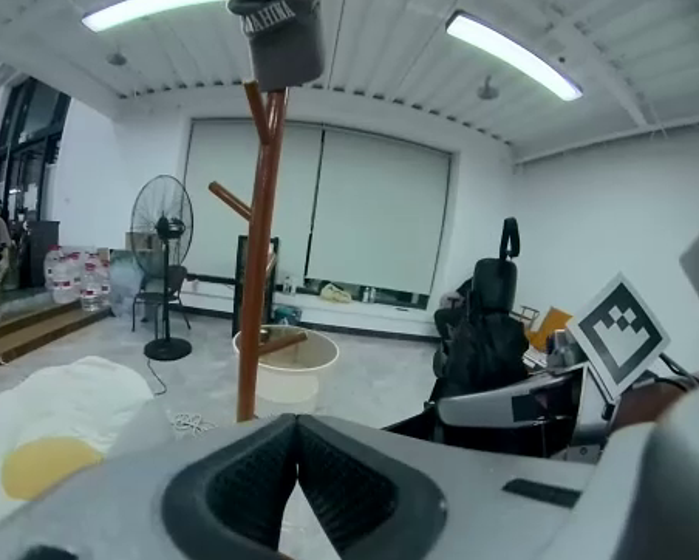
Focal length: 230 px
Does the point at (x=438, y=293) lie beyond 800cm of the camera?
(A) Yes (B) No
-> (B) No
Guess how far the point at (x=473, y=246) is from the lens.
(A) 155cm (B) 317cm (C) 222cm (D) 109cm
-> (B) 317cm
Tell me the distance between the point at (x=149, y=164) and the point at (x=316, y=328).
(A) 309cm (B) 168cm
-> (A) 309cm
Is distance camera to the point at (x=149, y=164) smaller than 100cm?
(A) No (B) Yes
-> (A) No
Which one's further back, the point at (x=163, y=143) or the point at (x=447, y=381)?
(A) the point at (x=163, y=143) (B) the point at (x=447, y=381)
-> (A) the point at (x=163, y=143)
